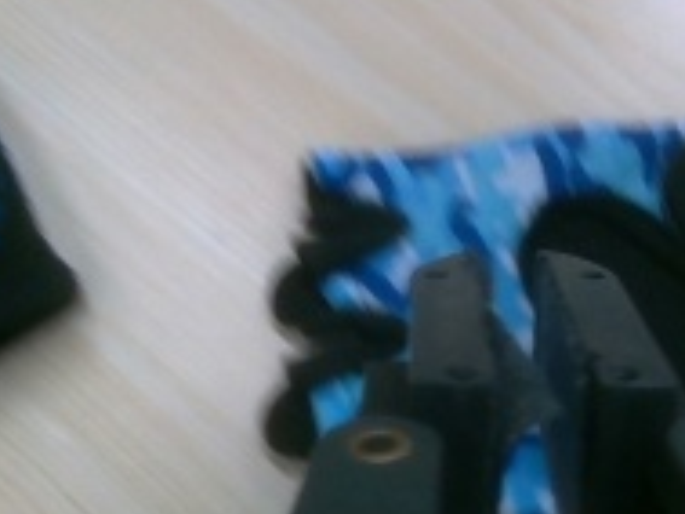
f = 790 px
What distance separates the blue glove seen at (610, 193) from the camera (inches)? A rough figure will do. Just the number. 7
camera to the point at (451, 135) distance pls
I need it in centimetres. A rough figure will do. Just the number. 19
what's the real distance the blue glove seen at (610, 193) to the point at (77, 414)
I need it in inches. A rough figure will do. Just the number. 5
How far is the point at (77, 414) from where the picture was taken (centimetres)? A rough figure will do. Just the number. 16
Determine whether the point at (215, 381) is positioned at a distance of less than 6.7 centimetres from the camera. No.
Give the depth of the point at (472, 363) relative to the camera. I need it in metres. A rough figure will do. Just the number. 0.08
